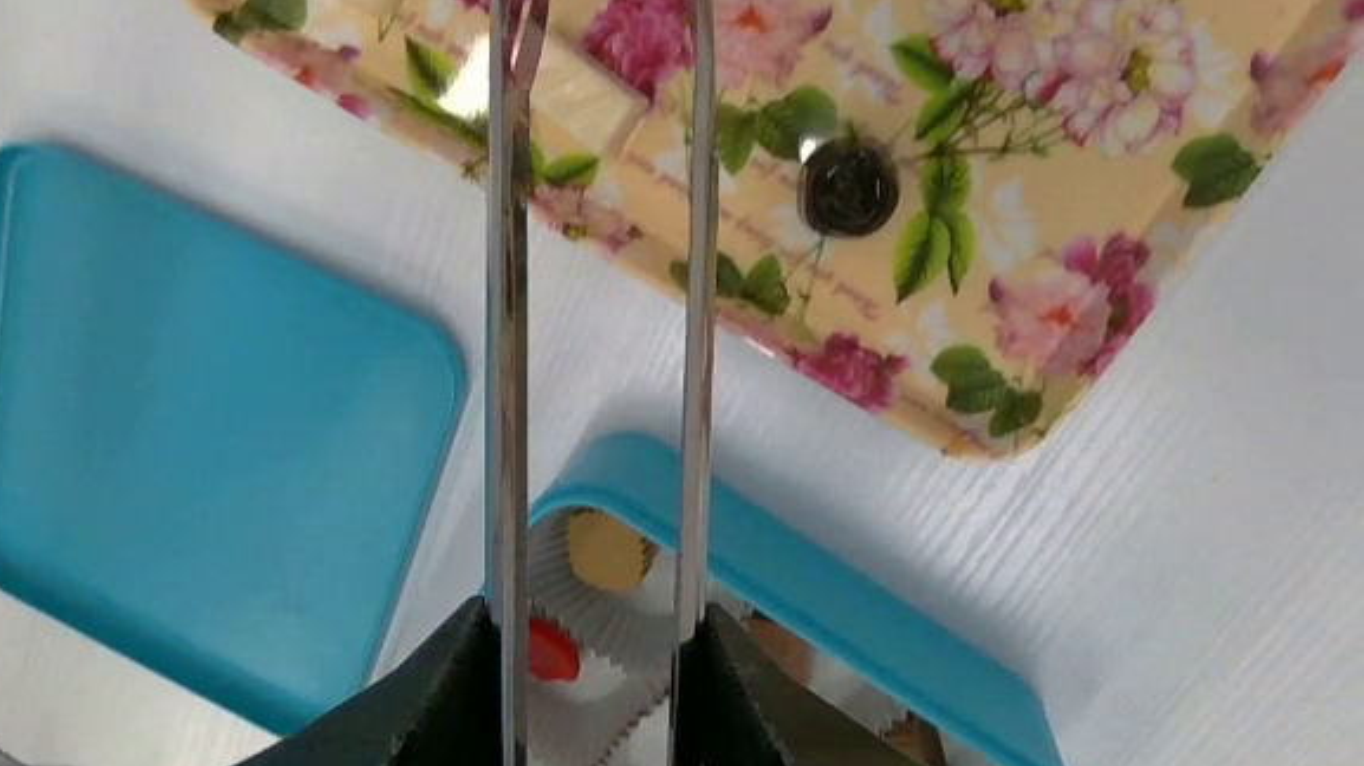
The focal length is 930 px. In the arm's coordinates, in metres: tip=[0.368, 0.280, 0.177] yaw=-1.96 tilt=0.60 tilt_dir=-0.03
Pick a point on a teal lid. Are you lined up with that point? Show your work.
Teal lid: pixel (211, 424)
Spot straight below the gripper: (719, 411)
Error right in the picture ≈ -0.189 m
Error up in the picture ≈ -0.015 m
Picture right, in the arm's axes = (cos(yaw), sin(yaw)) = (cos(-1.96), sin(-1.96)) = (-0.379, -0.925)
Picture up, in the arm's axes = (-sin(yaw), cos(yaw)) = (0.925, -0.379)
Move = error right × picture right + error up × picture up = -0.189 × (-0.379, -0.925) + (-0.015) × (0.925, -0.379) = (0.058, 0.181) m
Target = tip + move = (0.368, 0.280) + (0.058, 0.181) = (0.426, 0.461) m
Length of the move = √(0.058² + 0.181²) = 0.190 m
Lined up (within 0.02 m)? 0.190 ≥ 0.02, so no
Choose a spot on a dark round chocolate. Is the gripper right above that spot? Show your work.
Dark round chocolate: pixel (847, 192)
Spot straight below the gripper: (719, 411)
Error right in the picture ≈ 0.034 m
Error up in the picture ≈ 0.067 m
Picture right, in the arm's axes = (cos(yaw), sin(yaw)) = (cos(-1.96), sin(-1.96)) = (-0.379, -0.925)
Picture up, in the arm's axes = (-sin(yaw), cos(yaw)) = (0.925, -0.379)
Move = error right × picture right + error up × picture up = 0.034 × (-0.379, -0.925) + 0.067 × (0.925, -0.379) = (0.049, -0.057) m
Target = tip + move = (0.368, 0.280) + (0.049, -0.057) = (0.417, 0.223) m
Length of the move = √(0.049² + (-0.057)²) = 0.075 m
Lined up (within 0.02 m)? 0.075 ≥ 0.02, so no
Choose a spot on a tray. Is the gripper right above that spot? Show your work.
Tray: pixel (1072, 102)
Spot straight below the gripper: (719, 411)
Error right in the picture ≈ 0.091 m
Error up in the picture ≈ 0.090 m
Picture right, in the arm's axes = (cos(yaw), sin(yaw)) = (cos(-1.96), sin(-1.96)) = (-0.379, -0.925)
Picture up, in the arm's axes = (-sin(yaw), cos(yaw)) = (0.925, -0.379)
Move = error right × picture right + error up × picture up = 0.091 × (-0.379, -0.925) + 0.090 × (0.925, -0.379) = (0.049, -0.118) m
Target = tip + move = (0.368, 0.280) + (0.049, -0.118) = (0.417, 0.162) m
Length of the move = √(0.049² + (-0.118)²) = 0.128 m
Lined up (within 0.02 m)? 0.128 ≥ 0.02, so no
